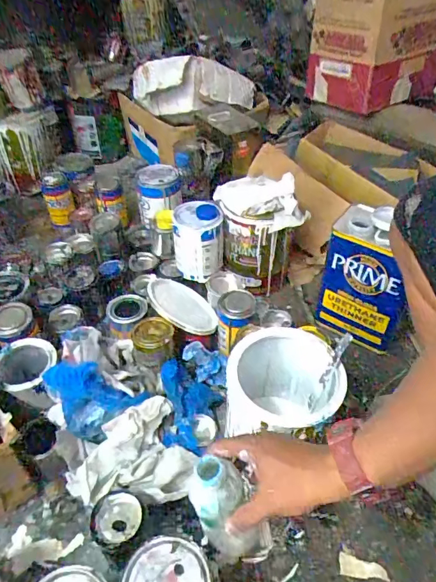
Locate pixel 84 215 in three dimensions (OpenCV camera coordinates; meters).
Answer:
(-0.342, -0.193, 1.101)

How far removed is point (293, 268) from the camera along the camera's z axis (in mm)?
994

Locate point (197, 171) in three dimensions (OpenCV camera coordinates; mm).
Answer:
(-52, -299, 1071)

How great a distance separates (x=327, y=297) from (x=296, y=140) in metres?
0.576

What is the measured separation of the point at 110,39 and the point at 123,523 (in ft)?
4.834

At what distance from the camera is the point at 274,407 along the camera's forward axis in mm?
792

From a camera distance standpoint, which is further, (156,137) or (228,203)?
(156,137)

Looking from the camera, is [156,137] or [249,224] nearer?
[249,224]

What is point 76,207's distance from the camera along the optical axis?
1.105 metres

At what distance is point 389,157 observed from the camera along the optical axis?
3.667ft

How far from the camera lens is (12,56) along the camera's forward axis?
1110 mm

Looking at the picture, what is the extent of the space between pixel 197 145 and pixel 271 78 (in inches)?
14.25

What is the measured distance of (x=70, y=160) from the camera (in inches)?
48.15

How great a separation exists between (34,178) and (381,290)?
3.288 ft

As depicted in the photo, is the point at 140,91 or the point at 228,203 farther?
the point at 140,91

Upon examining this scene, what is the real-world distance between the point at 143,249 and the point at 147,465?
48.7 cm

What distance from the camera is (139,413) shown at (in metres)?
0.697

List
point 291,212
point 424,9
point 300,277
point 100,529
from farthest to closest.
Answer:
point 424,9, point 300,277, point 291,212, point 100,529

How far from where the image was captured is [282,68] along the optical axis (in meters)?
1.232

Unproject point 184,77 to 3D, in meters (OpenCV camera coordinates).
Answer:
(-0.082, -0.521, 1.049)

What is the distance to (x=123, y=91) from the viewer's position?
1.209m

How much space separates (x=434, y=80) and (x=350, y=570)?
121.1 cm

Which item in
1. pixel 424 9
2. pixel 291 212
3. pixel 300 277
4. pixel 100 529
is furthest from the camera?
pixel 424 9
